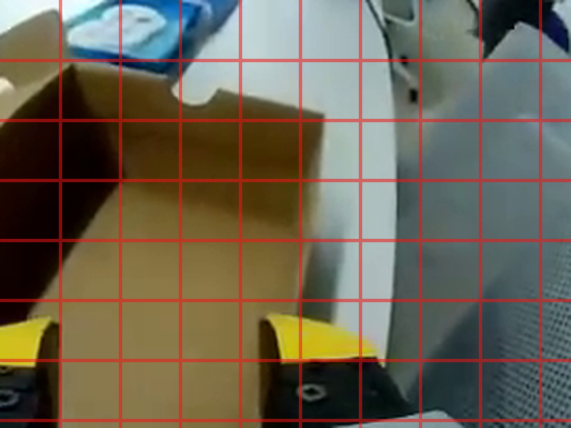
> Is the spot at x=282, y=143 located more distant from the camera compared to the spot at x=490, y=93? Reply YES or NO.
NO
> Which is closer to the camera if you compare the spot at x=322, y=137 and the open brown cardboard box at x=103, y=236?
the spot at x=322, y=137
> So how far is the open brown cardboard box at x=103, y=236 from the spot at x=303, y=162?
129 millimetres
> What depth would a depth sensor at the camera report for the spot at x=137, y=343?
220 millimetres
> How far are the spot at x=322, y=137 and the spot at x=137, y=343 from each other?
143 millimetres
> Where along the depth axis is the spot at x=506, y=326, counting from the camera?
236 millimetres
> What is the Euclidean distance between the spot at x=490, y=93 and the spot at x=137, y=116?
258 millimetres
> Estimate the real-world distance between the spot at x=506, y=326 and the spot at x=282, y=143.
176 millimetres
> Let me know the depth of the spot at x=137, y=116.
249 millimetres
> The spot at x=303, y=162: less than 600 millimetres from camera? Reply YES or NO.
YES
